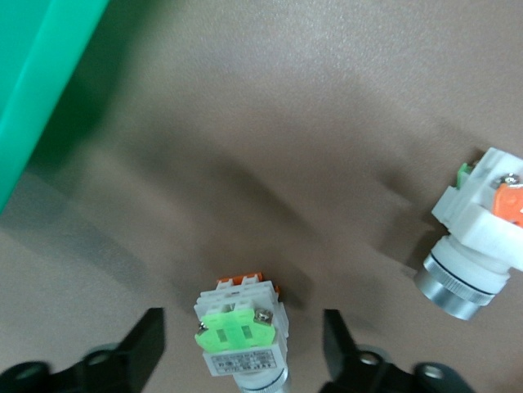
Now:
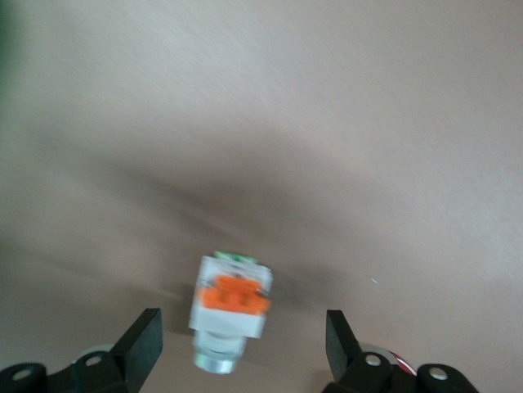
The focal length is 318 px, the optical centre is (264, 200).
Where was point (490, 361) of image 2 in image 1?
out of view
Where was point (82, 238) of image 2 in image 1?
[308, 82]
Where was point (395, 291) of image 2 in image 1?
out of view
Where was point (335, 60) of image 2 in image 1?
out of view
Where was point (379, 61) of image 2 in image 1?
out of view
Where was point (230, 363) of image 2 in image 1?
[473, 307]
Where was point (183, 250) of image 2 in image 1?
[440, 131]
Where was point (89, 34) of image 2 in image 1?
out of view
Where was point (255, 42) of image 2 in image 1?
out of view
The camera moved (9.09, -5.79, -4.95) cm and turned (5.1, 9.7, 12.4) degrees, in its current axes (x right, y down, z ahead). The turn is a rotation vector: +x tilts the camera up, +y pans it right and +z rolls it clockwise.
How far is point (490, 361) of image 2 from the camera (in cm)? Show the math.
Match in image 1: out of view, so can't triangulate
Depth by eye ≈ 24.2 cm
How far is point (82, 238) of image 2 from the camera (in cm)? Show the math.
Match in image 1: (308, 82)
Lens distortion: small
With the camera's turn undone = (308, 82) rotated by (-5.1, -9.7, -12.4) degrees = (231, 113)
Shift in x = 231 − 82 = 149 px
Pixels from centre = 231 − 264 = -33 px
Depth = (focal length × move right − pixels from centre × move ahead) ÷ shift = (318 × 9.09 − (-33) × (-4.95)) ÷ 149 = (2890.62 − 163.35) ÷ 149 = 2727.27 ÷ 149 = 18.3 cm
